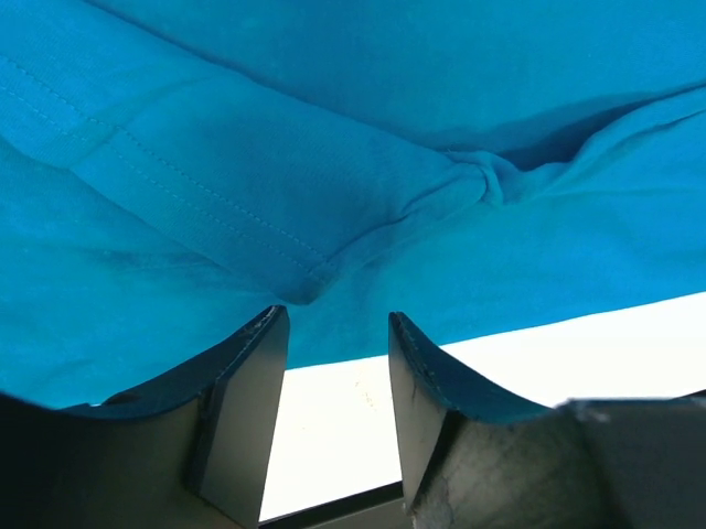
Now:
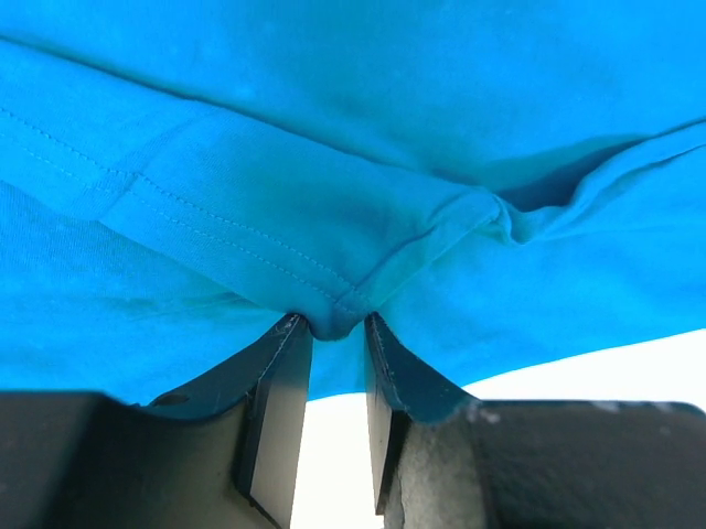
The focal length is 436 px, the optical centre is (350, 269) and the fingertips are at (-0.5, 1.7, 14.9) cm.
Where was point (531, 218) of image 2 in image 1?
[531, 179]
